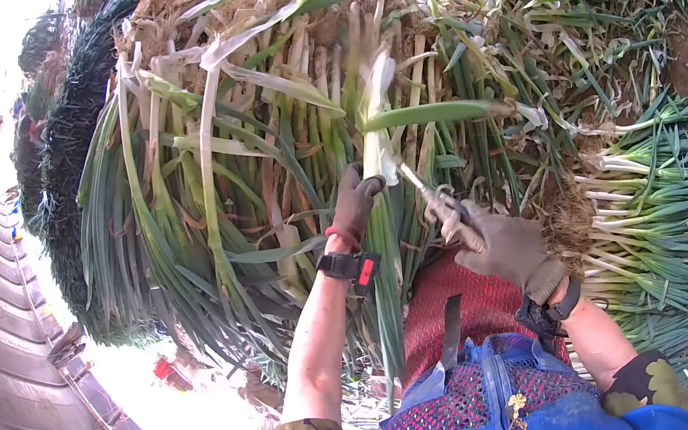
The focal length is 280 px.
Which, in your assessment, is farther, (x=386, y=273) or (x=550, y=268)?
(x=386, y=273)

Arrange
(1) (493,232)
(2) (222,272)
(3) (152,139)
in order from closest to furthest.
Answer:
(1) (493,232)
(3) (152,139)
(2) (222,272)

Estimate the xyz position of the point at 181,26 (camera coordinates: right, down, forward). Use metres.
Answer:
(-0.382, -0.425, 0.443)

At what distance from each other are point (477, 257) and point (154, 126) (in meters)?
0.63

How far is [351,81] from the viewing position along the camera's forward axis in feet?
1.93

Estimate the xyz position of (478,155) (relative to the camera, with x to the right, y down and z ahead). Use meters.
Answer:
(0.357, -0.156, 0.665)

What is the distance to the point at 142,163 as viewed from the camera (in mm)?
518

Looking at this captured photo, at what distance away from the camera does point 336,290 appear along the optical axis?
1.262 feet

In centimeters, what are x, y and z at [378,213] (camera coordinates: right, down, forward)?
(5.6, -0.2, 45.6)

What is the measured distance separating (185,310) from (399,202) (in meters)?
0.60

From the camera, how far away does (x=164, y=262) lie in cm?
53.7

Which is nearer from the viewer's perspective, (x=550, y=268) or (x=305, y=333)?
(x=550, y=268)

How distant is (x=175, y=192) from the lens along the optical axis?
0.55 meters

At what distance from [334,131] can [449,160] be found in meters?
0.27

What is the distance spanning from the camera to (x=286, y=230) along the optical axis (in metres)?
0.57

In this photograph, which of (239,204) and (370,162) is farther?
(239,204)

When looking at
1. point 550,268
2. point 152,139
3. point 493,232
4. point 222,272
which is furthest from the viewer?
point 222,272

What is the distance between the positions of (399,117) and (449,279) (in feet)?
1.42

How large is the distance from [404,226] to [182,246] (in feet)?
1.74

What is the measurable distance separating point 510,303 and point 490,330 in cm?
10.7

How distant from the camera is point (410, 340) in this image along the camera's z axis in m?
0.55

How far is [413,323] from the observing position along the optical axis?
0.60 metres

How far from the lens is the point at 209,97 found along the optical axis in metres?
0.43
